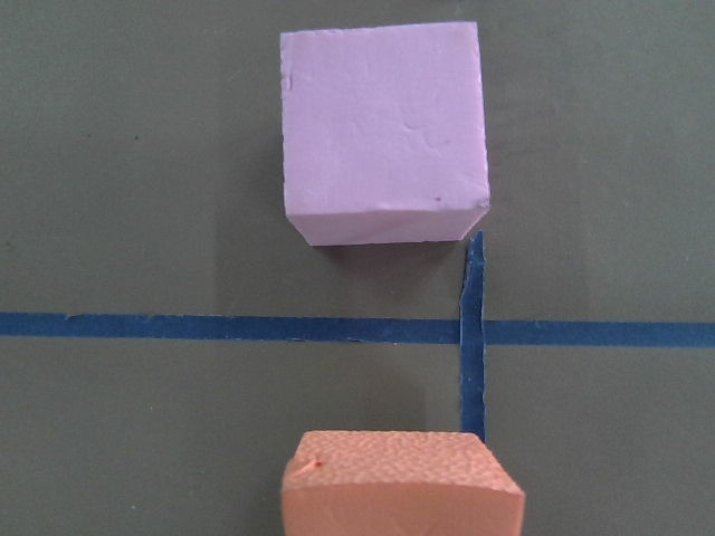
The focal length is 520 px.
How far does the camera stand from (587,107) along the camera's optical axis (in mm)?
219

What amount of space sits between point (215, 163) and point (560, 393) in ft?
0.557

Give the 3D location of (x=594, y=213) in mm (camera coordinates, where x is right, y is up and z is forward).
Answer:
(97, 24, 214)

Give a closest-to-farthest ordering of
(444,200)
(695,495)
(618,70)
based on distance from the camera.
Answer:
(444,200) < (695,495) < (618,70)

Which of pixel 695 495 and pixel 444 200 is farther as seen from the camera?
pixel 695 495

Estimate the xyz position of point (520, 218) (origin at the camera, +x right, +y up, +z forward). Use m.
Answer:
(0.067, 0.022, 0.214)

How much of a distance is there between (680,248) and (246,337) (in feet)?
0.592

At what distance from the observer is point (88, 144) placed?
0.733 feet

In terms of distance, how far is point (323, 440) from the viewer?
5.65 inches

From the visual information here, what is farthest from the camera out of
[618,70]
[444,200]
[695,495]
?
[618,70]

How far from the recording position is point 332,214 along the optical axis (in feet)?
0.522

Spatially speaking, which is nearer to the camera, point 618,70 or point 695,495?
point 695,495

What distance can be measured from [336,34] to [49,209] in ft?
0.476

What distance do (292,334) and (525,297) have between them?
0.314 ft

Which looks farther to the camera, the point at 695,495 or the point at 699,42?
the point at 699,42

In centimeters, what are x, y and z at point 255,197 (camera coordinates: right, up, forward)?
(-4.3, 3.1, 21.9)

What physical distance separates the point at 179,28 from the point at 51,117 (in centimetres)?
6.8

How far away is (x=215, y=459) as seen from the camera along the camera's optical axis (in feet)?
0.675

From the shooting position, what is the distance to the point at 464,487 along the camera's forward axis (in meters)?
0.118

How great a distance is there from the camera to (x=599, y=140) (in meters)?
0.217

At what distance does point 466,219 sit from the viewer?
0.559 feet

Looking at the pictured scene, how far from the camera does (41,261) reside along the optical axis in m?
0.218

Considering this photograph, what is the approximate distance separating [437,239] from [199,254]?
98 mm
